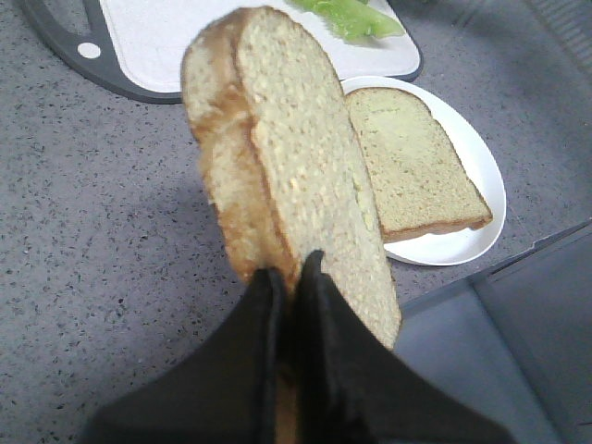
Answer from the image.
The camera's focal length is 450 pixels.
<question>What's the camera's distance to the bread @ (287, 166) (cm)? Just the number.</question>
<answer>13.0</answer>
<question>So is the point at (305, 34) further from the camera than 7 cm, would you say?</question>
<answer>Yes</answer>
<question>I'm trying to figure out if the point at (437, 330) or the point at (512, 150) is closer to the camera. Which?</question>
<answer>point at (512, 150)</answer>
<question>Order the point at (124, 176) and the point at (501, 259) by distance to the camera: which is closest?</question>
<answer>point at (124, 176)</answer>
<question>Tell which is farther away: the point at (217, 276) or the point at (261, 265).</question>
<answer>point at (217, 276)</answer>
